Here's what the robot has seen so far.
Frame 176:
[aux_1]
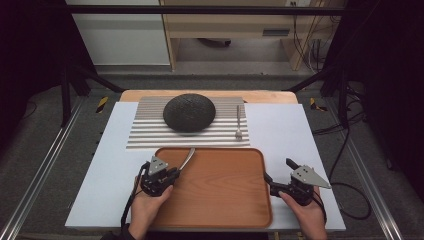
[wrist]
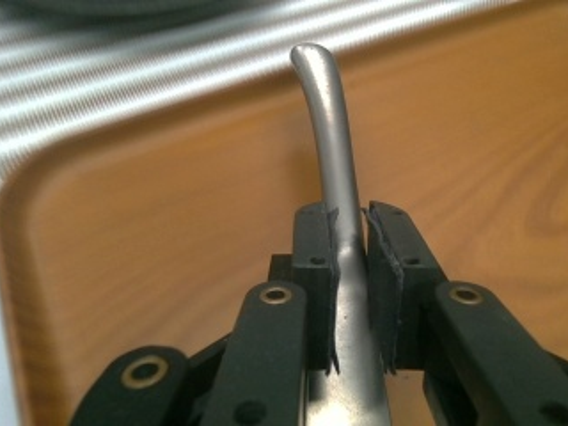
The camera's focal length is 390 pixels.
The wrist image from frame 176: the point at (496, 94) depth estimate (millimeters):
198
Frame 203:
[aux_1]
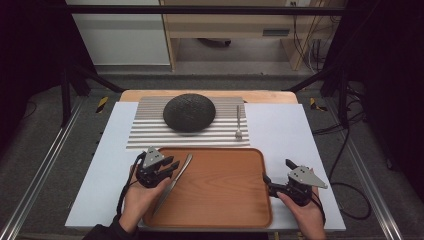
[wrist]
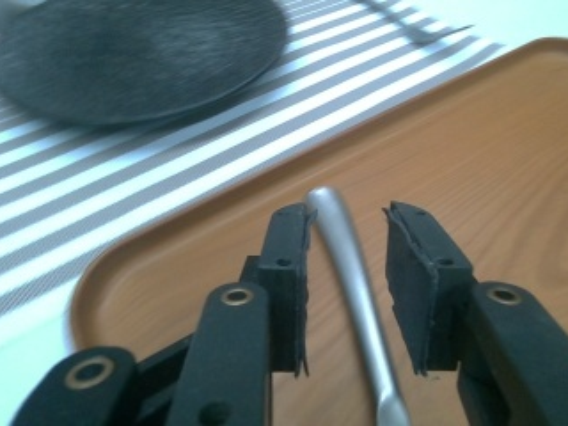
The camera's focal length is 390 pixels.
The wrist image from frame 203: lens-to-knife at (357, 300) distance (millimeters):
160
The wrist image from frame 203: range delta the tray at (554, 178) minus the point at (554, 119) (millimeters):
-32
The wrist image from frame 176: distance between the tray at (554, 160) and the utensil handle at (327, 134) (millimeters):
123
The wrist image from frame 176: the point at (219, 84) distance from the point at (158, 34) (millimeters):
57
